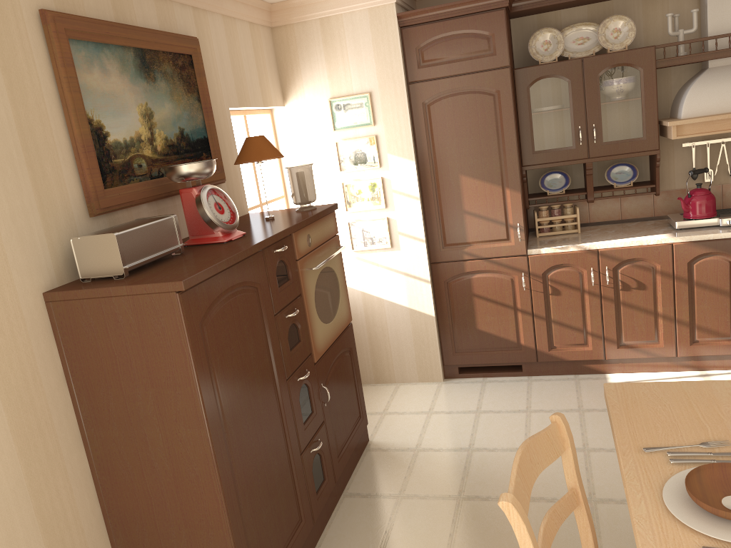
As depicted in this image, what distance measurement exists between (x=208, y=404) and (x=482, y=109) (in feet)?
8.27

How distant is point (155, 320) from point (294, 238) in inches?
36.4

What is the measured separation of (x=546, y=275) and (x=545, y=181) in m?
0.69

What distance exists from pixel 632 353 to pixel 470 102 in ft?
5.93

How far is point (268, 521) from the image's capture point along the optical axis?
2299mm

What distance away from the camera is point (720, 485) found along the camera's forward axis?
1464 mm

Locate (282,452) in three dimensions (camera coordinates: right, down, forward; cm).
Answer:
(-32, 69, 246)

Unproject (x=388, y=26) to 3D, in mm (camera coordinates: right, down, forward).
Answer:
(136, -1447, 3704)

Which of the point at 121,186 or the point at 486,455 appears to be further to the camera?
the point at 486,455

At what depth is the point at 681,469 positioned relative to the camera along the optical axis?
156cm

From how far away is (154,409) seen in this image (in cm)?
199

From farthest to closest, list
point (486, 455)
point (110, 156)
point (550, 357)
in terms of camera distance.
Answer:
point (550, 357) > point (486, 455) > point (110, 156)

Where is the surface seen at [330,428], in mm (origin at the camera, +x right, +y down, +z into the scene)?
(-162, 725, 2969)

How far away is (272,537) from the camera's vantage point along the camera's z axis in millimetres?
2322

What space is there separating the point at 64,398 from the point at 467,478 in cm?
187

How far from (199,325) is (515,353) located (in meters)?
2.58

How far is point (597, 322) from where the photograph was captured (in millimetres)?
3864

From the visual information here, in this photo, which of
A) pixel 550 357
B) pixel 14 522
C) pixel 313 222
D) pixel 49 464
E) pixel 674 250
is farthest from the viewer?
pixel 550 357

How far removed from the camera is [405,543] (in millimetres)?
2646

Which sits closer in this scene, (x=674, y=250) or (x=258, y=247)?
(x=258, y=247)

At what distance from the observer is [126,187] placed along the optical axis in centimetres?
238

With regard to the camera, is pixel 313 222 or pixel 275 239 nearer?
pixel 275 239

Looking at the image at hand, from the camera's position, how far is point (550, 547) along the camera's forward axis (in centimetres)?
162
